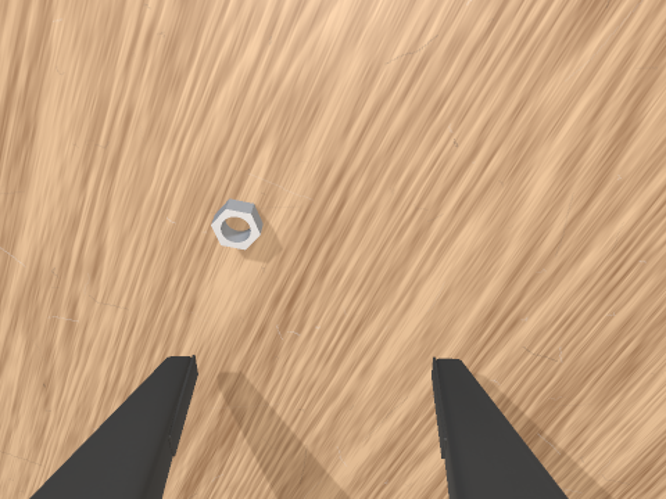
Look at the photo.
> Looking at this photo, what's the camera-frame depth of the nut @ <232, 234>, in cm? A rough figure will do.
about 16cm
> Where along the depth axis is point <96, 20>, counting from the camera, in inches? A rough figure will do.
about 5in
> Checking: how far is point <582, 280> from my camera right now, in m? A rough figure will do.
about 0.16m
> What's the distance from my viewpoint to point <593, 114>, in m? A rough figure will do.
about 0.14m
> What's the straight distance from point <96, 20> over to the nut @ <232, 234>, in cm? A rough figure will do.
about 5cm
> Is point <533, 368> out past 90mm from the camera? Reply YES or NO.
YES
